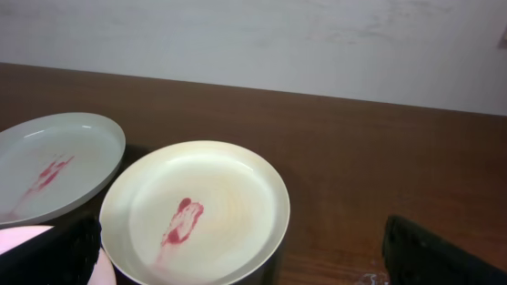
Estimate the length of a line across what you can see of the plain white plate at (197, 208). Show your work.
True size ≈ 18.5 cm
Opposite edges: (100, 214), (288, 211)
Apparent size = √((288 − 100)² + (214 − 211)²) = 188 px
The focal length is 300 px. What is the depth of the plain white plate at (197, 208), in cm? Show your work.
Depth = focal length × true size ÷ apparent size = 300 × 18.5 ÷ 188 = 29.5 cm
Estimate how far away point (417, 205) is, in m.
0.344
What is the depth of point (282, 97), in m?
0.600
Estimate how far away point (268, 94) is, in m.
0.616
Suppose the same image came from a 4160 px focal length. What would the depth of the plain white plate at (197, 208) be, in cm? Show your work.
Depth = focal length × true size ÷ apparent size = 4160 × 18.5 ÷ 188 = 409.4 cm
